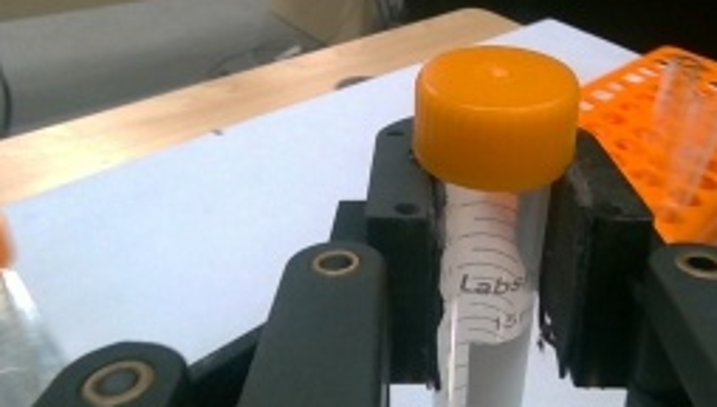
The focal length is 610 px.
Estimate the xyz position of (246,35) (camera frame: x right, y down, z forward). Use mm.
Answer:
(-393, -599, 2190)

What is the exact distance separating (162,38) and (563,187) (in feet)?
7.358

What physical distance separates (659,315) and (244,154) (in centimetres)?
35.6

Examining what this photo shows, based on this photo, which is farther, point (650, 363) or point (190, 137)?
point (190, 137)

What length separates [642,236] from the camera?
7.5 centimetres

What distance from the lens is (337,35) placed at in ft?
6.763

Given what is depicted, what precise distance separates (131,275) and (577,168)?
0.892 feet

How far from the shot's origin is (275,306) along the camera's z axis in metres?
0.068

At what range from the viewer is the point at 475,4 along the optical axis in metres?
1.496

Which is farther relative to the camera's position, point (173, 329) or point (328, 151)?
point (328, 151)

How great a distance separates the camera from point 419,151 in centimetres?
8.9

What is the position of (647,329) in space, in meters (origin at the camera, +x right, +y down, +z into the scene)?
(0.036, 0.016, 0.074)

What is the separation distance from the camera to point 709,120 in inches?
9.93

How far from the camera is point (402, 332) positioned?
3.35 inches

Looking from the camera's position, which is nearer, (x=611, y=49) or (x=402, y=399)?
(x=402, y=399)

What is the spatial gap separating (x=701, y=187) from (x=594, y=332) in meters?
0.280

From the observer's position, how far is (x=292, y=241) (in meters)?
0.340

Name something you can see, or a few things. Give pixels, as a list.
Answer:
- upright orange-capped clear plastic tube (495, 247)
